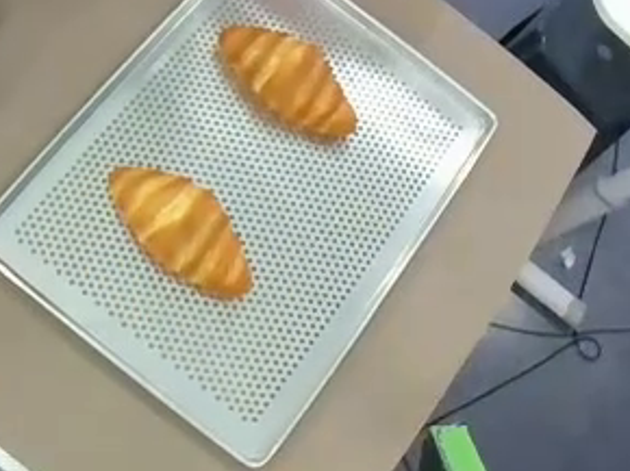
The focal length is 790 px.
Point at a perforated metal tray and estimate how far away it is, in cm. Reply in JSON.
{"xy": [331, 218], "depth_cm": 68.8}
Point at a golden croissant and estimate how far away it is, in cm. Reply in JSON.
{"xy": [177, 218], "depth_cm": 61.9}
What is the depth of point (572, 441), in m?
1.564
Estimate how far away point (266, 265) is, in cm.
66.9
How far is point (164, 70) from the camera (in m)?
0.705
